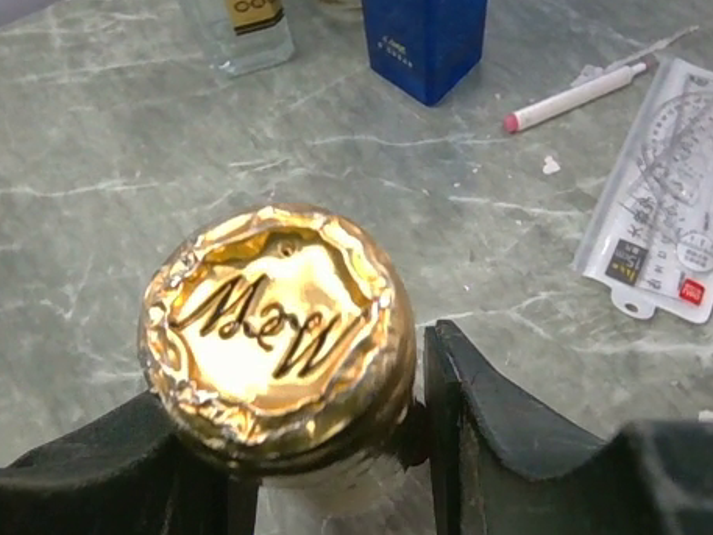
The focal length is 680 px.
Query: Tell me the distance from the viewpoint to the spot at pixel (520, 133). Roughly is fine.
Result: 17 inches
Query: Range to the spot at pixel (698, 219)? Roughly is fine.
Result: 16 inches
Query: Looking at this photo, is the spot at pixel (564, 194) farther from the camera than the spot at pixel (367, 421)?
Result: Yes
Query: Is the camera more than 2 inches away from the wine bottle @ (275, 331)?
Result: Yes
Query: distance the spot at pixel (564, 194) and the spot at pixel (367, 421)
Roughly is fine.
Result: 15 inches
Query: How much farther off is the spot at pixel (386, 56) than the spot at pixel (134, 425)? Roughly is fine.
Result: 14 inches
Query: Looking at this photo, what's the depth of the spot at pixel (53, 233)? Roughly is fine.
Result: 18 inches
